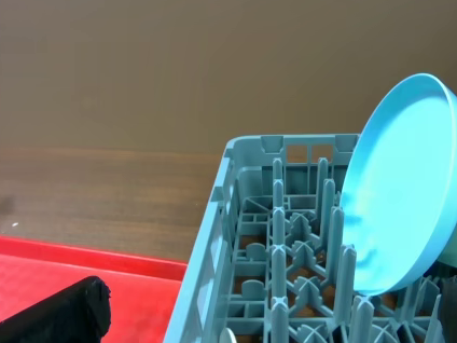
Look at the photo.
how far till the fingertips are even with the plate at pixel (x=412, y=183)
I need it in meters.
0.194
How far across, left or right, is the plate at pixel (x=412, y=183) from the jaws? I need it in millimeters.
right: 117
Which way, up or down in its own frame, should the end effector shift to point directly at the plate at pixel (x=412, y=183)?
down
